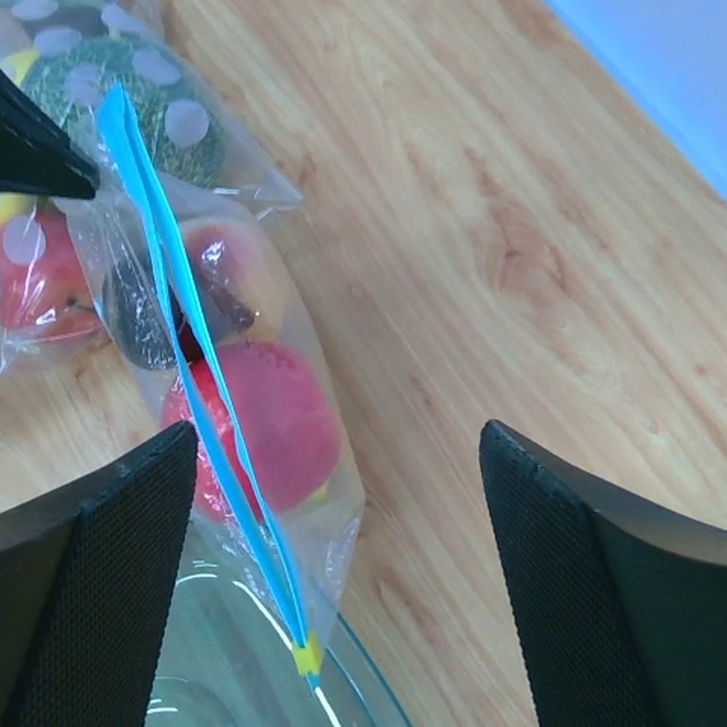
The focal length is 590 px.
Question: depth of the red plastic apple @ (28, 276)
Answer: Roughly 314 mm

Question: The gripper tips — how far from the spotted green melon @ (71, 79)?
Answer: Roughly 269 mm

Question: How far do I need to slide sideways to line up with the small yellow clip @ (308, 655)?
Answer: 12 mm to the left

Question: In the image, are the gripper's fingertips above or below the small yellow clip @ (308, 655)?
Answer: Above

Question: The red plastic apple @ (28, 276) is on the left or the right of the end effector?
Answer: Left

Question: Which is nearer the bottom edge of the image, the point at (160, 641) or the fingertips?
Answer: The point at (160, 641)

